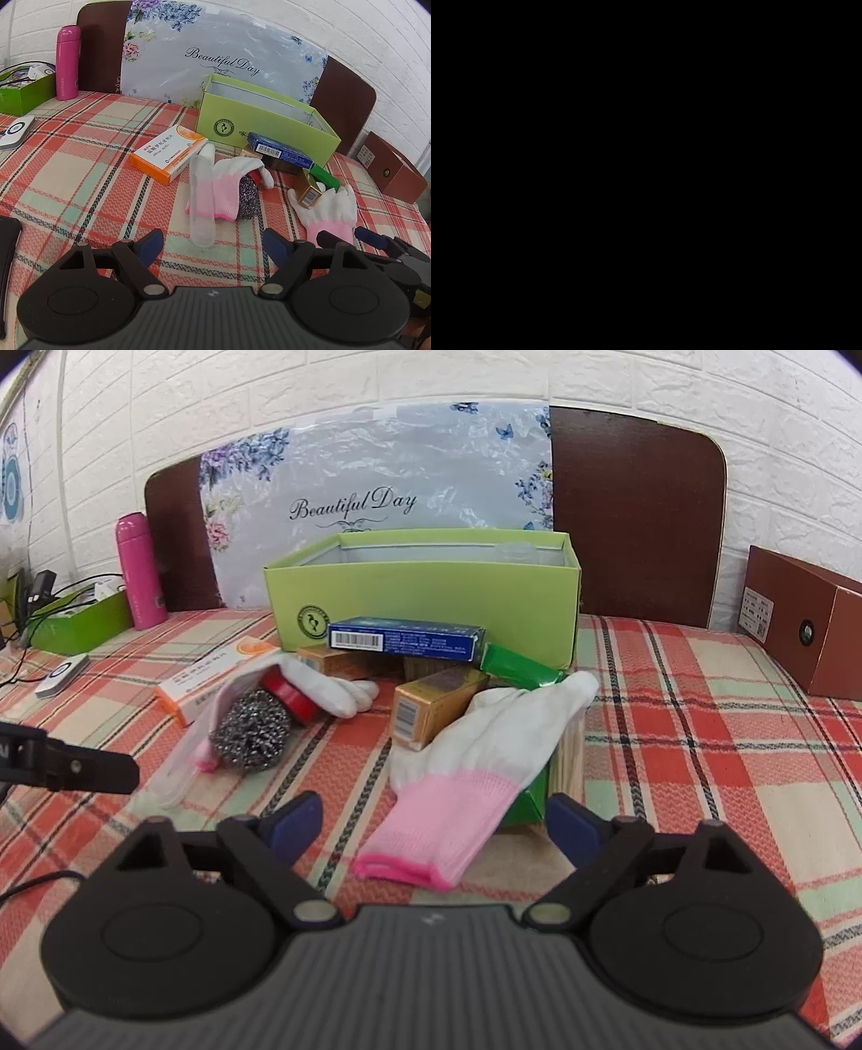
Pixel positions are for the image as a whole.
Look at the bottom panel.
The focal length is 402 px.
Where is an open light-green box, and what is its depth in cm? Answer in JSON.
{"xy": [426, 603], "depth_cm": 31.5}
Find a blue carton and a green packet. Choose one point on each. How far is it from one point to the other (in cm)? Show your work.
Blue carton: at (404, 638), depth ≈ 27.7 cm
Green packet: at (520, 667), depth ≈ 25.2 cm
Offset in the image plane ≈ 7.9 cm
Depth offset = 27.7 - 25.2 = 2.5 cm
Distance = sqrt(offset in the image plane^2 + depth offset^2) = sqrt(7.9^2 + 2.5^2) = 8.3 cm
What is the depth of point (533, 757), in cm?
16.7
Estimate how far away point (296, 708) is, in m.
0.25
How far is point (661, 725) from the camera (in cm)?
25.2
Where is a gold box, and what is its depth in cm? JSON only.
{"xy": [431, 705], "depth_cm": 21.1}
